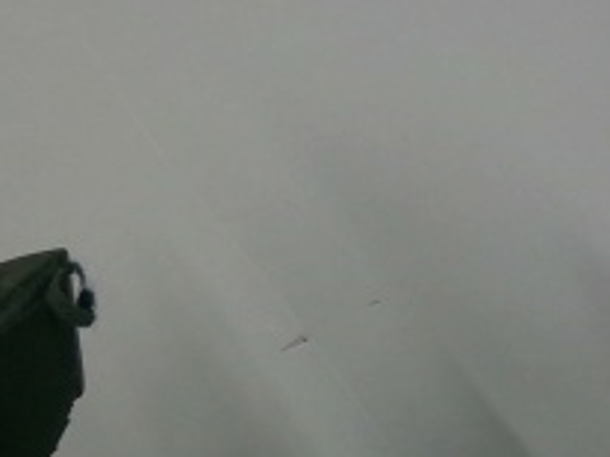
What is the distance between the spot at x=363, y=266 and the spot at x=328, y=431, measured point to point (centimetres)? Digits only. 3.8
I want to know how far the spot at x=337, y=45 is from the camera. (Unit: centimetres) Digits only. 18.1
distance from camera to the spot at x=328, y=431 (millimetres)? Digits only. 128
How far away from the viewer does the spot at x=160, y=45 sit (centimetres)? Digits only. 18.4
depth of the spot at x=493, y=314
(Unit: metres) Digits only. 0.138
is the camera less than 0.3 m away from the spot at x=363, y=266 yes
